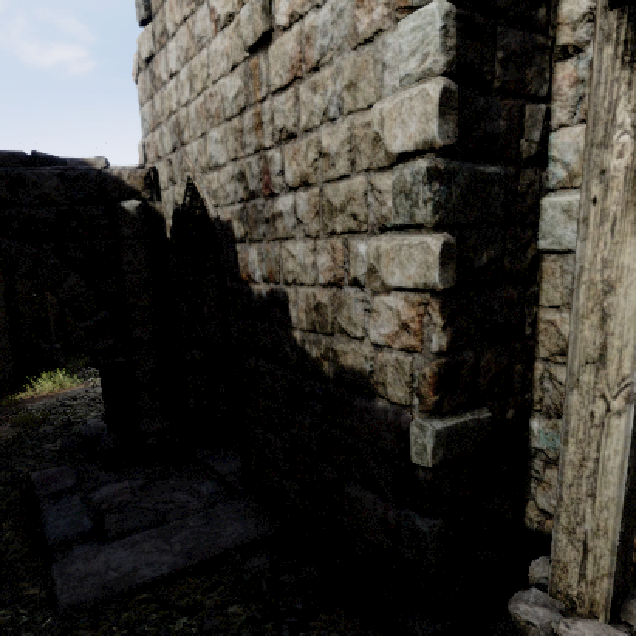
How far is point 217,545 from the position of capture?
4936mm

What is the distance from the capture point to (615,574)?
2.28 metres

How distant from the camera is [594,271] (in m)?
2.24

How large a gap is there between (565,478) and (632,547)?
1.64 ft

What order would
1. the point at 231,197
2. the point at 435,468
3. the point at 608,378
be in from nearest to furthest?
the point at 608,378 → the point at 435,468 → the point at 231,197

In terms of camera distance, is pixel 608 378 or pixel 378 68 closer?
pixel 608 378

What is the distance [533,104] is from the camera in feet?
12.0

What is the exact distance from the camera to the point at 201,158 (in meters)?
6.08

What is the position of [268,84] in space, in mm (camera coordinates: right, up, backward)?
(-462, 2055, -4668)

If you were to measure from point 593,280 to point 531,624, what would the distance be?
5.63ft

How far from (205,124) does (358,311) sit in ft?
10.9

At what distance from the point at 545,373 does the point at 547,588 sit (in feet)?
5.71

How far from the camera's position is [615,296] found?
2.19m

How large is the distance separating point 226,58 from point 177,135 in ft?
5.47

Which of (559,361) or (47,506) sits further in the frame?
(47,506)

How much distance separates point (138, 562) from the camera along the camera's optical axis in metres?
4.68

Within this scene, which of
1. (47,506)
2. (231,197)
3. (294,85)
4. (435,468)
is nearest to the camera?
(435,468)

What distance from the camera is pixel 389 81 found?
3.45m

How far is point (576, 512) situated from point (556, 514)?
0.10m

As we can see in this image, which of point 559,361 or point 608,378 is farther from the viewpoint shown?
point 559,361

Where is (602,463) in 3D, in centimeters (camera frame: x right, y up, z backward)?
(129, -67, -227)

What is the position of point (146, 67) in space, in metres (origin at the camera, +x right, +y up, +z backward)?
(-2.45, 3.49, -7.30)

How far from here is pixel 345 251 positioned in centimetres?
399
